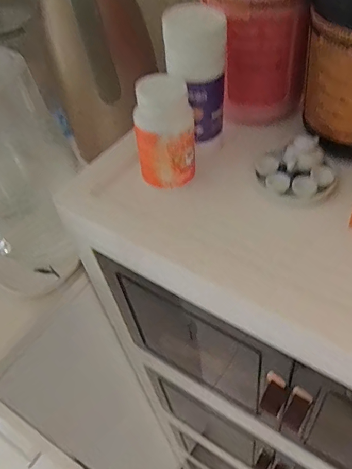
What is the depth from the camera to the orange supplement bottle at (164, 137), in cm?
35.0
